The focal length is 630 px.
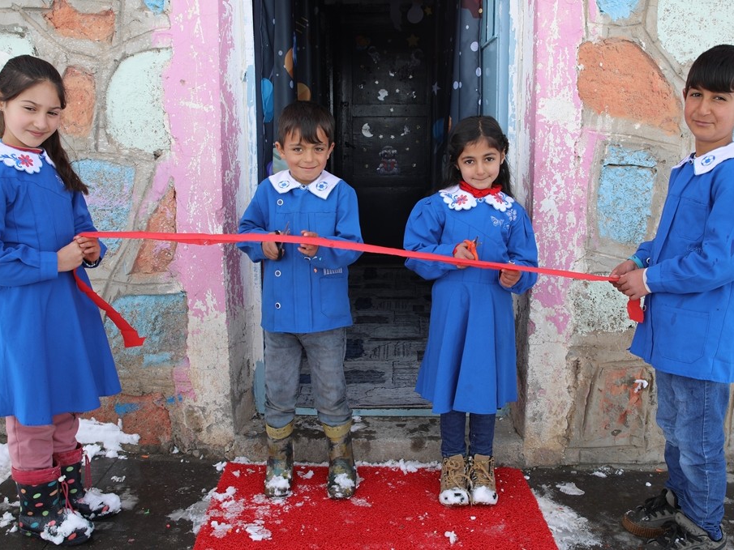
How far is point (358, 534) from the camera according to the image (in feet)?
7.21

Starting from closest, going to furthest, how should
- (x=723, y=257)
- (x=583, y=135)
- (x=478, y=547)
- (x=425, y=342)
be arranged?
1. (x=723, y=257)
2. (x=478, y=547)
3. (x=583, y=135)
4. (x=425, y=342)

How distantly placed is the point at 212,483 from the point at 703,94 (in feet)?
7.46

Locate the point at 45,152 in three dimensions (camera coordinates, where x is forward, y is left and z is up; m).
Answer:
(2.16, 1.08, 0.41)

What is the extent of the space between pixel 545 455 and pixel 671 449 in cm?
64

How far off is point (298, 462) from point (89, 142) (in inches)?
63.9

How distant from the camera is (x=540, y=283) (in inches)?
101

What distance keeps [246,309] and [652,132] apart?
1896 millimetres

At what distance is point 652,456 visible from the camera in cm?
268

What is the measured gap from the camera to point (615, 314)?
2601 millimetres

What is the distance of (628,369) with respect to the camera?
2.62 metres

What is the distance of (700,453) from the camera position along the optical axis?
1945 millimetres

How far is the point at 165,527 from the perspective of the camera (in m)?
2.27

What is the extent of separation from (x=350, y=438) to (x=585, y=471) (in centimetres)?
102

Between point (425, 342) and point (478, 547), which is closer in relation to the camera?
point (478, 547)

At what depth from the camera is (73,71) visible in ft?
8.66

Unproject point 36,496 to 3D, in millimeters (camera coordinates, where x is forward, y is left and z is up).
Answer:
(2141, 1101, -740)

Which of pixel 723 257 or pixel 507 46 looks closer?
pixel 723 257

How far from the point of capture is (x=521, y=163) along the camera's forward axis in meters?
2.65

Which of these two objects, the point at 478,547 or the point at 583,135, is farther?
the point at 583,135

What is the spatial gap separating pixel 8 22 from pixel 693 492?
3.15 metres

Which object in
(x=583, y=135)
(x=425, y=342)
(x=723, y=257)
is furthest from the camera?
(x=425, y=342)

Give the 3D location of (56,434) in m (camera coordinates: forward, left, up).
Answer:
(2.22, 1.07, -0.55)
